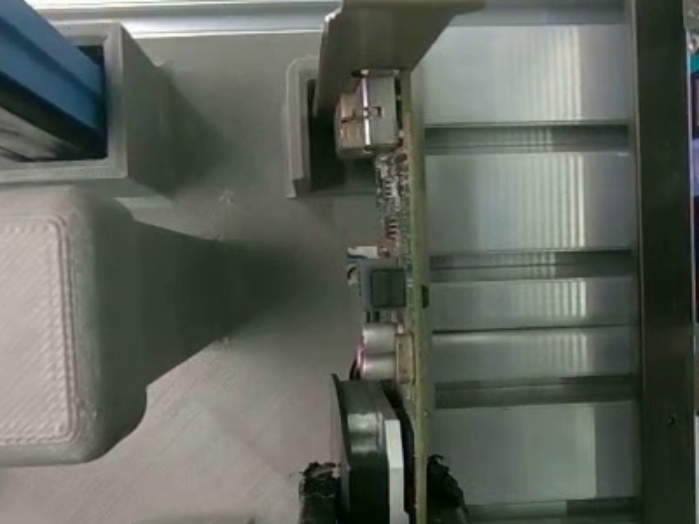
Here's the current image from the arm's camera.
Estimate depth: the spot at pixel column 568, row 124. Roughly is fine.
0.22 m.
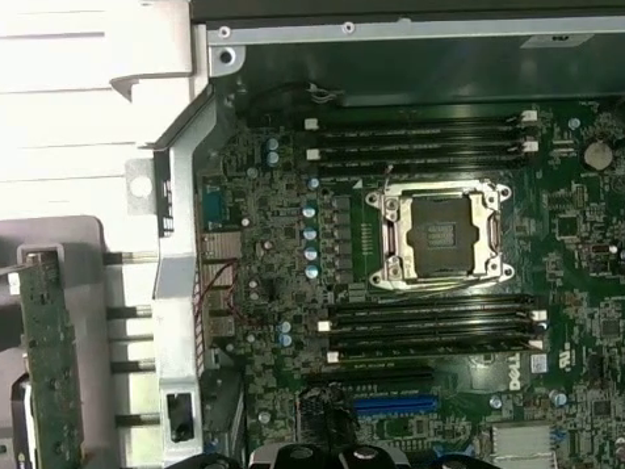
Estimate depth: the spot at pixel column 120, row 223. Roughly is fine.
0.37 m.
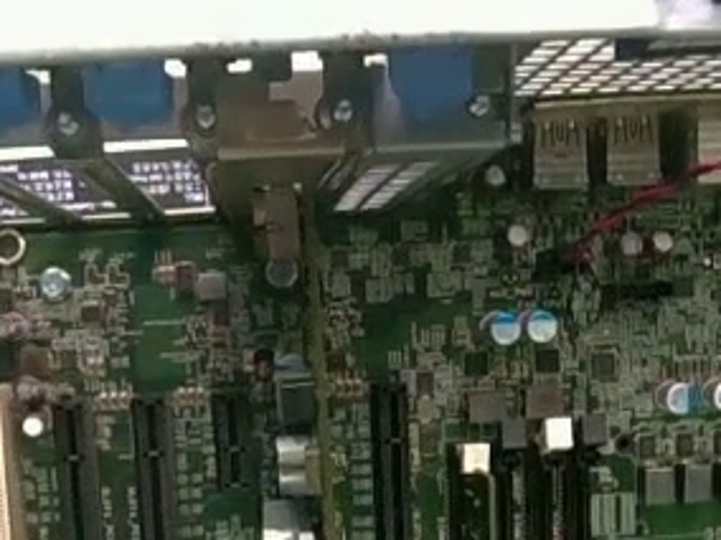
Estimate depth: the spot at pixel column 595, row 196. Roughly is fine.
0.27 m.
